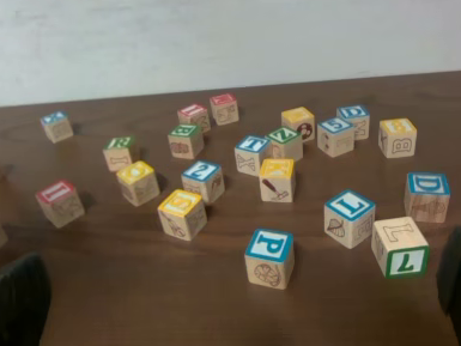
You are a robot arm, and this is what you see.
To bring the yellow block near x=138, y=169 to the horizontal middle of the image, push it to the right.
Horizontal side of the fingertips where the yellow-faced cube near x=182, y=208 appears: left
